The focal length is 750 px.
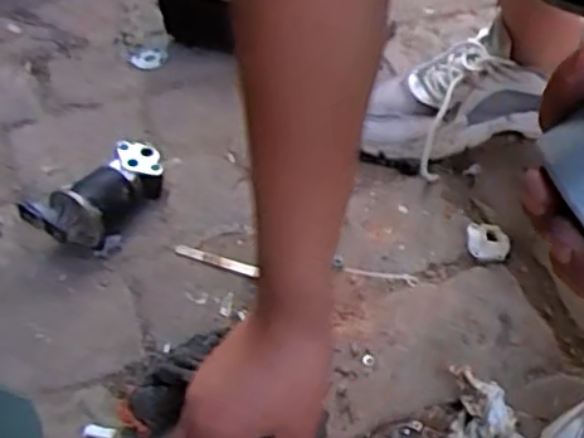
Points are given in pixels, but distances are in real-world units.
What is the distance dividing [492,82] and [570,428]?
341mm

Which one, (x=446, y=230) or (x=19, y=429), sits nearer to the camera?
(x=19, y=429)

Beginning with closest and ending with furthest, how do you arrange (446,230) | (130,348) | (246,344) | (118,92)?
(246,344)
(130,348)
(446,230)
(118,92)

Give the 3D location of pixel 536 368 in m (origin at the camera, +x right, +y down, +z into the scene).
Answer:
(0.189, 0.115, 0.563)

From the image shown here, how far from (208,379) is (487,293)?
28.4 cm

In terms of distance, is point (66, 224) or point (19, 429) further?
point (66, 224)

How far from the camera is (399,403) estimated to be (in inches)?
21.71

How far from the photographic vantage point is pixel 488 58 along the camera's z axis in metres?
0.691

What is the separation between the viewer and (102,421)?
1.831 feet

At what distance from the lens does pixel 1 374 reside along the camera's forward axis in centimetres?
59.5

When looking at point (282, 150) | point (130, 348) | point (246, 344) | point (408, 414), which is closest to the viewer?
point (282, 150)

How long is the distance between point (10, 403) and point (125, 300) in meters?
0.120

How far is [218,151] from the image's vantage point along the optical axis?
2.489 feet

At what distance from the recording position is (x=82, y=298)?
645 mm

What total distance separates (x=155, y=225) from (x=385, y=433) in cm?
29.2

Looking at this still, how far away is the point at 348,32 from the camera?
0.357 m

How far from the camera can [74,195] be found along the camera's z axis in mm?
664

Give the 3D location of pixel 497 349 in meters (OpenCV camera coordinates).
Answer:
(0.162, 0.103, 0.579)

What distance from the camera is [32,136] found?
79.2 cm

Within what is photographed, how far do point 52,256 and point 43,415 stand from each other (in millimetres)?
164

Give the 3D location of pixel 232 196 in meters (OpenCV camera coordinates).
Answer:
(-0.055, -0.020, 0.709)

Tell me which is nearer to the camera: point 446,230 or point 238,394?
point 238,394

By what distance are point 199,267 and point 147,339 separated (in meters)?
0.082
